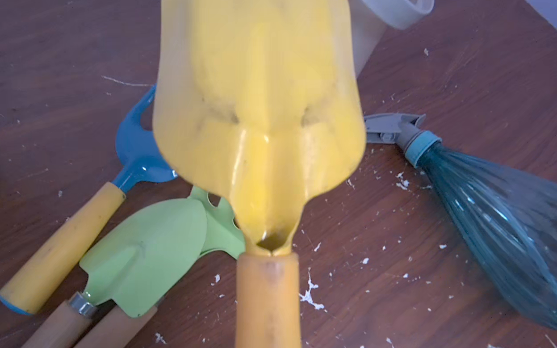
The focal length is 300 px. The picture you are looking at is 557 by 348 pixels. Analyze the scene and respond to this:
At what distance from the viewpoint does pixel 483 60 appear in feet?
1.409

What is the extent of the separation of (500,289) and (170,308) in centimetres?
27.0

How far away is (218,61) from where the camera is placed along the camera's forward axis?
0.093 metres

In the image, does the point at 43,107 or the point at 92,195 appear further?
the point at 43,107

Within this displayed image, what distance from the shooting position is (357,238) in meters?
0.270

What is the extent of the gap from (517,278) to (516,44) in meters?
0.350

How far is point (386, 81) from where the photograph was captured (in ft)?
1.214

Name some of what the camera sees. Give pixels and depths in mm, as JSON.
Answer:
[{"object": "yellow trowel", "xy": [252, 75], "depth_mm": 93}]

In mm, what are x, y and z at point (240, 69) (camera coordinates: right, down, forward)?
(-12, -28, 93)

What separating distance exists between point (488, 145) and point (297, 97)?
1.153ft

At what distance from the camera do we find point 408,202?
29.9 cm

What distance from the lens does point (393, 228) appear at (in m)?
0.282

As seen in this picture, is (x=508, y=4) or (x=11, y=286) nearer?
(x=11, y=286)

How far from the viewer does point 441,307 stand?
0.840ft

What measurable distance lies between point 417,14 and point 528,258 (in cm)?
19.0

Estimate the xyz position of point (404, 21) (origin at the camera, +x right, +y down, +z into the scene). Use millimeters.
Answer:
(74, -83, 201)

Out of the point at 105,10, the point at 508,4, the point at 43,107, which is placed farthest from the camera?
the point at 508,4

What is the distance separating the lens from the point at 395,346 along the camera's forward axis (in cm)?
23.3
